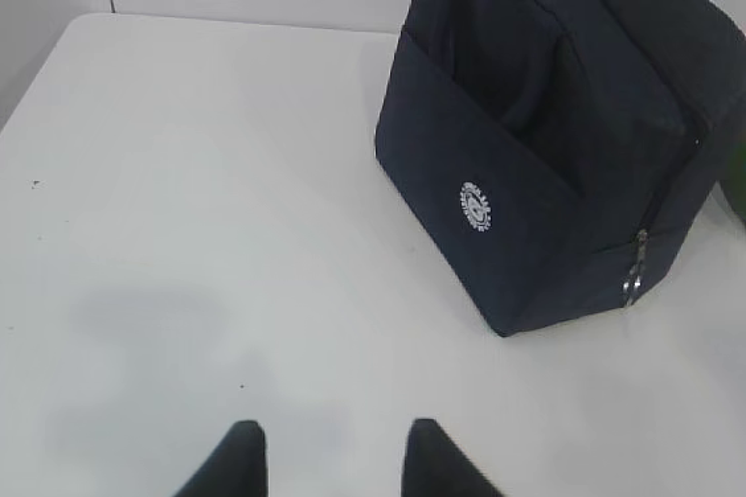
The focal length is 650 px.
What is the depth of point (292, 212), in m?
0.427
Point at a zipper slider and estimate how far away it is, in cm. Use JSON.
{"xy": [632, 283], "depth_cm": 35.6}
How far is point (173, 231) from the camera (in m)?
0.405
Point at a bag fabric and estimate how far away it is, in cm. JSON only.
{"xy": [556, 135], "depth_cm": 30.4}
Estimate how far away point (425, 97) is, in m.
0.390
